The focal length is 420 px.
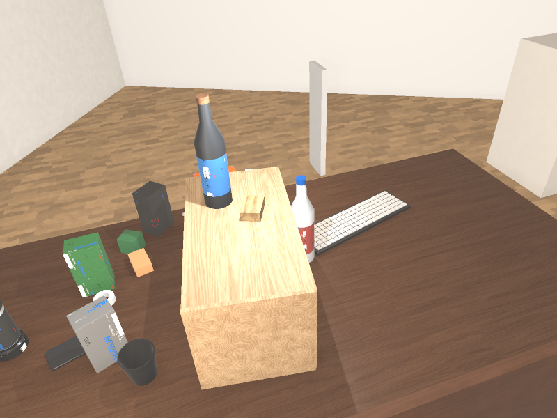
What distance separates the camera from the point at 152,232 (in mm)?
1489

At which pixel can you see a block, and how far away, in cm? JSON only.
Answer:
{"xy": [140, 262], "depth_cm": 133.8}

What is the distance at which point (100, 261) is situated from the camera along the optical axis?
4.014 ft

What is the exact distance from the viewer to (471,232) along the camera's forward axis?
4.694 feet

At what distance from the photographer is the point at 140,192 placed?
1.420 m

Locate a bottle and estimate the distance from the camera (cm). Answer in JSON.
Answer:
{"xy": [212, 158], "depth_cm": 104.1}

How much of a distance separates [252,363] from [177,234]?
653 millimetres

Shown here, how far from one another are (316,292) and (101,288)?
2.405 feet

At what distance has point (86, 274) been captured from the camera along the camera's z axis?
1232mm

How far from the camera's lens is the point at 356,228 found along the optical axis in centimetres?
145.0

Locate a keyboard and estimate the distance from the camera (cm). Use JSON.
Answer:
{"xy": [356, 220], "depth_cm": 148.5}

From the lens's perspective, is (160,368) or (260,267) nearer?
(260,267)

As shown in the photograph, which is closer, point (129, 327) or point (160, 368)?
point (160, 368)

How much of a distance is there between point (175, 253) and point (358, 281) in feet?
1.989

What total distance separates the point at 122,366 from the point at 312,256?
639 millimetres

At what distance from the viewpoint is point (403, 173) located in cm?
175.0

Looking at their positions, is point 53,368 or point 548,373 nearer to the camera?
point 548,373

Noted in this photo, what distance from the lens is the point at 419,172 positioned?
1753 mm

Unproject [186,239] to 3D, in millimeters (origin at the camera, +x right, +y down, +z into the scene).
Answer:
(-225, 74, 1033)

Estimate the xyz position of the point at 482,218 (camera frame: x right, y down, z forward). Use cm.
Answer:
(72.3, 3.3, 148.8)
